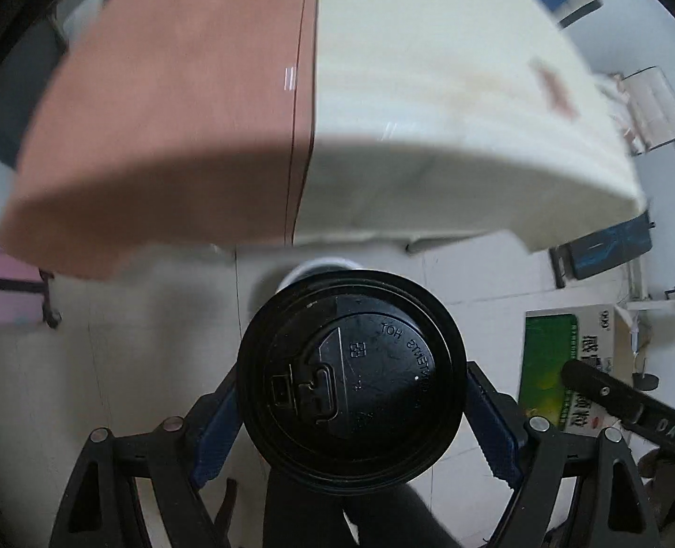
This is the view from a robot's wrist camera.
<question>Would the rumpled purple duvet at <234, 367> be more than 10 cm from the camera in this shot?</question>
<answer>Not found</answer>
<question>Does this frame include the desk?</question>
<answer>Yep</answer>
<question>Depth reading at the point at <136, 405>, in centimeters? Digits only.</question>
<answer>71.6</answer>
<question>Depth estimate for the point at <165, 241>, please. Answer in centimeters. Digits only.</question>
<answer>28.7</answer>
